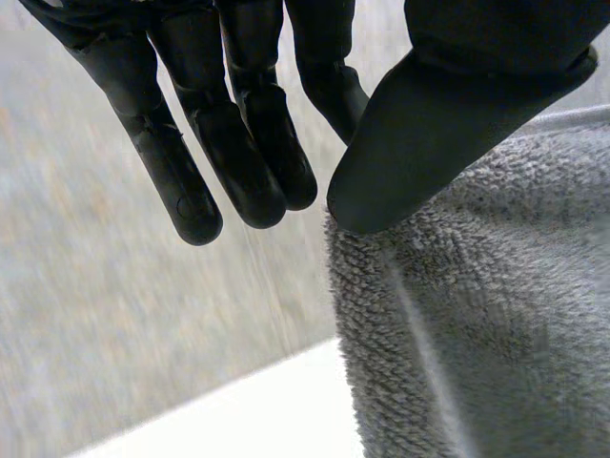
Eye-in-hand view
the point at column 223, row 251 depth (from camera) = 73.7 centimetres
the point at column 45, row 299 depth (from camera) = 63.2 centimetres
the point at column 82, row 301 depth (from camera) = 65.1 centimetres
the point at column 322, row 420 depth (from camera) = 55.6 centimetres
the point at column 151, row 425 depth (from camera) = 67.0 centimetres
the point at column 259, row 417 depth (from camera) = 60.1 centimetres
